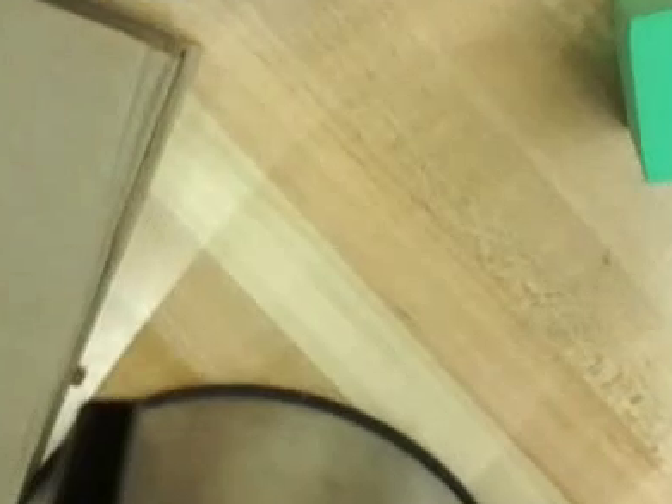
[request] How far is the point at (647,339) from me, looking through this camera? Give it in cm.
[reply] Approx. 32.9 cm.
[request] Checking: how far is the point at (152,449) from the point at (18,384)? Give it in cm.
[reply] Approx. 4.2 cm.
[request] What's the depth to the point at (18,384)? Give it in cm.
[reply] Approx. 33.4 cm.
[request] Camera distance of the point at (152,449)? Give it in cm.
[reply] Approx. 32.4 cm.
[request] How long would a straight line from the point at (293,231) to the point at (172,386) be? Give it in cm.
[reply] Approx. 5.8 cm.
